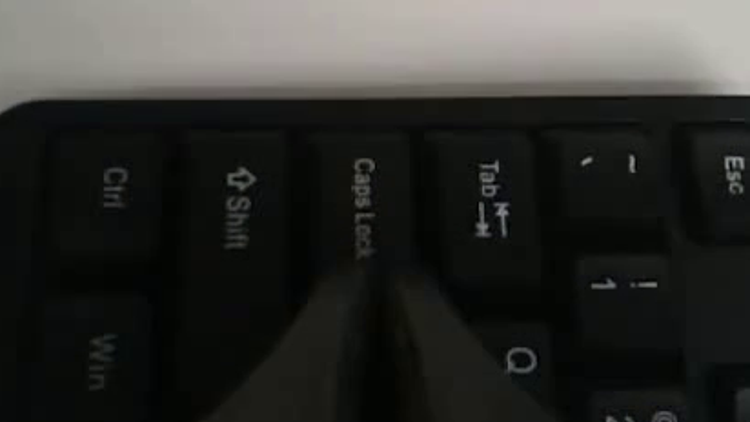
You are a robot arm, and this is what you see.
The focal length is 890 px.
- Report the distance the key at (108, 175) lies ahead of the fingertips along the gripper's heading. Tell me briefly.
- Around 24 millimeters to go.
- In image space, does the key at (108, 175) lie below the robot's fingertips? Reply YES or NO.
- NO.
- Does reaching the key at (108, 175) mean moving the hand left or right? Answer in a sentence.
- I'm going with left.
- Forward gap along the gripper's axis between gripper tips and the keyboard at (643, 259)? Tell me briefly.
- 17 millimeters more.
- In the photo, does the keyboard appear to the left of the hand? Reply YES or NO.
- NO
